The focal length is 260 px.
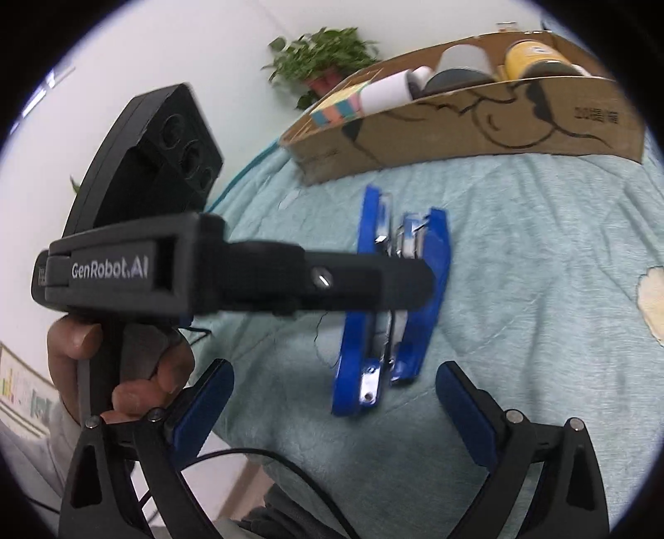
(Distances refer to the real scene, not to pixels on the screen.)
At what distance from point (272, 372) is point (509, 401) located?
156mm

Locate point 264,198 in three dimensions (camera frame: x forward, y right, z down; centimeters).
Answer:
(42.7, -12.4, -15.9)

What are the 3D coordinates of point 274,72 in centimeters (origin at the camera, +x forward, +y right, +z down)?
(74.6, -24.7, -88.2)

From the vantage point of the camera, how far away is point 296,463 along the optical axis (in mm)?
124

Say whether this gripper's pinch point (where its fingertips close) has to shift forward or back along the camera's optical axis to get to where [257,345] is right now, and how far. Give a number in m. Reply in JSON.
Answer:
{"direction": "forward", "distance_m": 0.076}

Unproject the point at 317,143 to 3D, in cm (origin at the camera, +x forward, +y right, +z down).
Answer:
(26.6, -2.0, -16.9)

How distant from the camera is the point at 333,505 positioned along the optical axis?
0.317 ft

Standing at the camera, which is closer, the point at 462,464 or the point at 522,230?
the point at 462,464

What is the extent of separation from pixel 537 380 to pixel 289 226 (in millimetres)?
289

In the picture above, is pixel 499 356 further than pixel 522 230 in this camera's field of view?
No

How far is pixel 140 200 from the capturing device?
0.268 feet

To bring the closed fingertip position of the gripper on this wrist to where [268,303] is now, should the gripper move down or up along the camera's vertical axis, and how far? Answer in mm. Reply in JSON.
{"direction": "up", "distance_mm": 33}

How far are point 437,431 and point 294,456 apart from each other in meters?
0.085

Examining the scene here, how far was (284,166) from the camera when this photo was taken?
19.35 inches

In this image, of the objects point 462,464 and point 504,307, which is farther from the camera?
point 504,307

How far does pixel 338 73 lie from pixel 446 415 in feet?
3.835

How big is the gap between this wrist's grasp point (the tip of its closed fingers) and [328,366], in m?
0.030

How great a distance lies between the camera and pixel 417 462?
0.093 m

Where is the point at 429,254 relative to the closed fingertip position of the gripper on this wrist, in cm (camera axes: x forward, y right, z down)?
(0.8, 5.3, -5.5)

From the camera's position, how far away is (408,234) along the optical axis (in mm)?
143

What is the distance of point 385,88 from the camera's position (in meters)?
0.183

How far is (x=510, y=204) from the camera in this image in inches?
5.58

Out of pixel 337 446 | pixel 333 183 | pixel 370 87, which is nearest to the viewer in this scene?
pixel 337 446

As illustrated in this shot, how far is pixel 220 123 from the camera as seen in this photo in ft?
2.307

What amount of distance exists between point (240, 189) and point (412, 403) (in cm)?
51.6

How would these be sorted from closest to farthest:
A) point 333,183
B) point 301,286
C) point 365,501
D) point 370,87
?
point 301,286 → point 365,501 → point 370,87 → point 333,183

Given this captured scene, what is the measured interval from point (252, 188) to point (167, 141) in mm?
415
